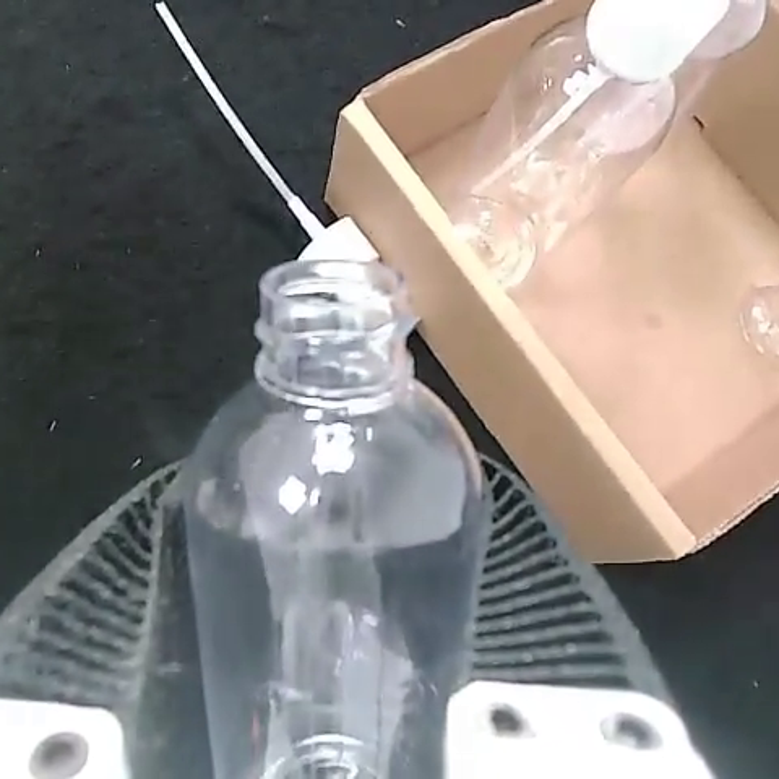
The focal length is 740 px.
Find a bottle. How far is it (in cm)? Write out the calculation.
Pixel: (583, 112)
Edges: (528, 55), (638, 166)
Span in pixels = √((638 − 528)² + (166 − 55)²) = 156 px
Physical span ≈ 3.9 cm
Depth = focal length × physical span / span in pixels = 740 × 3.9 / 156 = 18.5 cm
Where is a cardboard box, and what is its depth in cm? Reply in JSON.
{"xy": [612, 372], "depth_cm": 24.7}
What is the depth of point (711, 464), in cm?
23.6
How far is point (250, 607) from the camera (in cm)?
12.5
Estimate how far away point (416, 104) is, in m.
0.236
